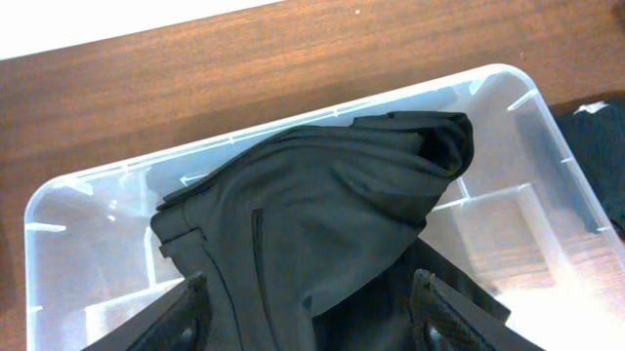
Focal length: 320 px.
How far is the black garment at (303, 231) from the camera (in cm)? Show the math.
Real span: about 23.2 cm
Endpoints: (153, 231), (421, 231)
Span in the image = 421 - 153 = 268 px
Distance = focal length * real span / span in the image = 320 * 23.2 / 268 = 27.7 cm
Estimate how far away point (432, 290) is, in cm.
8.0
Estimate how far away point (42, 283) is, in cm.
21.4
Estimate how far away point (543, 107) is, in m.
0.240
